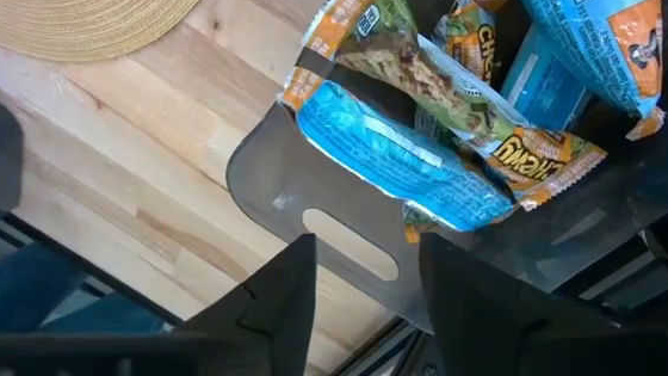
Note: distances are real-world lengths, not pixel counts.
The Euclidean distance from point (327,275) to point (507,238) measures 13.9 cm.
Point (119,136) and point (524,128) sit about 26.9 cm from each other.
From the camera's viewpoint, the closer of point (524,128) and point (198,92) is point (524,128).
